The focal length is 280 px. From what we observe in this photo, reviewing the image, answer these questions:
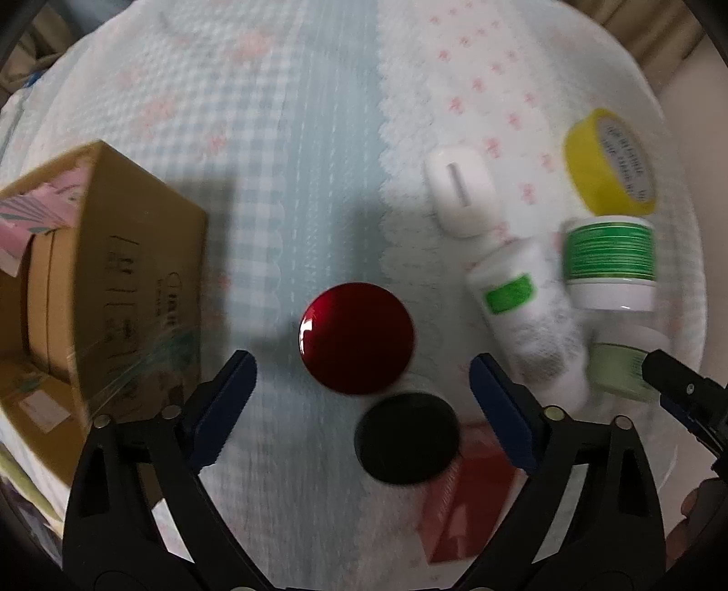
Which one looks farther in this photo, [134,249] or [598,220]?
[598,220]

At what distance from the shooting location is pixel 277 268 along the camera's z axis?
15.4cm

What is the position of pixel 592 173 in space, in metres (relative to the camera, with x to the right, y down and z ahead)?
(0.172, -0.082, 0.145)

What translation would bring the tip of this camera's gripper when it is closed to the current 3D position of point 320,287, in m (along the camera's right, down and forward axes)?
(-0.023, -0.033, 0.024)

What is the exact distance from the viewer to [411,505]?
143mm

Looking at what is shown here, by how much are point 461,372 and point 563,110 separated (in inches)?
9.83

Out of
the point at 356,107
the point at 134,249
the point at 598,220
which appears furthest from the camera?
the point at 356,107

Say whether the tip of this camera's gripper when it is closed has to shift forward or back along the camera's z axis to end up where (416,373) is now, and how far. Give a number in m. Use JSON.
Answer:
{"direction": "forward", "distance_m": 0.021}

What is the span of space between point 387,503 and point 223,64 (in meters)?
0.368

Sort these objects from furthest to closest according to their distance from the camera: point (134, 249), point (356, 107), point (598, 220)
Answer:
point (356, 107) → point (598, 220) → point (134, 249)

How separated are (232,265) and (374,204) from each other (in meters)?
0.091

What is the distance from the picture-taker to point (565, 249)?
0.155 meters

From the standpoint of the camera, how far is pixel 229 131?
16.1cm

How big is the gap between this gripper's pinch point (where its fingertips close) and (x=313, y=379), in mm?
39

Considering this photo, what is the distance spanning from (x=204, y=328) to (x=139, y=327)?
58 millimetres

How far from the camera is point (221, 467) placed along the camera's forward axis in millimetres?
141

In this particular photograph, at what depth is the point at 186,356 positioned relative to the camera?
132 mm

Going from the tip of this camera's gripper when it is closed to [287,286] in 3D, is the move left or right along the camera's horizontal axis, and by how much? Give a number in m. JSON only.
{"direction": "left", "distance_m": 0.042}

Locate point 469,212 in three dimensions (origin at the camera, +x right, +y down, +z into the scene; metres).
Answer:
(0.065, -0.044, 0.159)

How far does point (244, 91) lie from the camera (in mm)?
165

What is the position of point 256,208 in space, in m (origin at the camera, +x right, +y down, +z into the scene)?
(-0.064, -0.046, 0.157)

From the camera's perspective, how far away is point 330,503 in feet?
0.465

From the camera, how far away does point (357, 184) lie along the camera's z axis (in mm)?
159

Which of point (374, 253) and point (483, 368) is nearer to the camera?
point (483, 368)

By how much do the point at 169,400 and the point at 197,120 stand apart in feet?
0.642

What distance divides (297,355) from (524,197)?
6.96 inches

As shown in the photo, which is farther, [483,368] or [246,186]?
[246,186]
